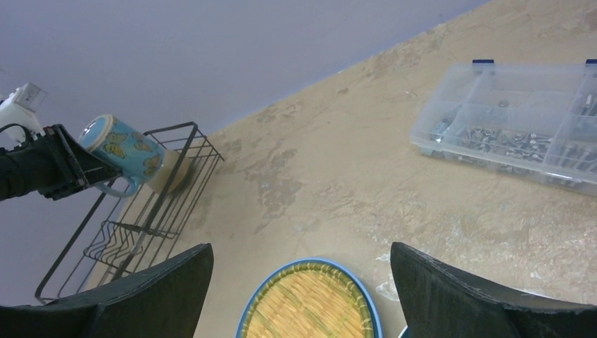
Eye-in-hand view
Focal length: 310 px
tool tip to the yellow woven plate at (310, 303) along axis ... 87 mm
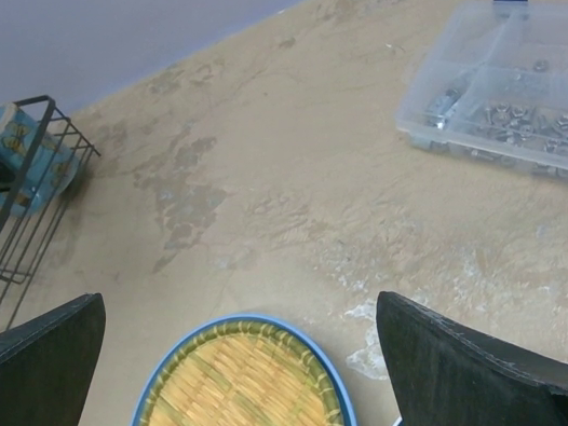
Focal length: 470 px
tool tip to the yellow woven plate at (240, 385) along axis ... 84 mm
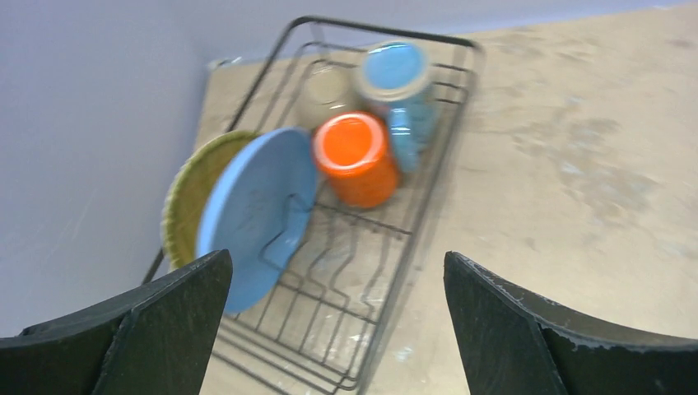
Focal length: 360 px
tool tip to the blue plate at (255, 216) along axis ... 145 mm
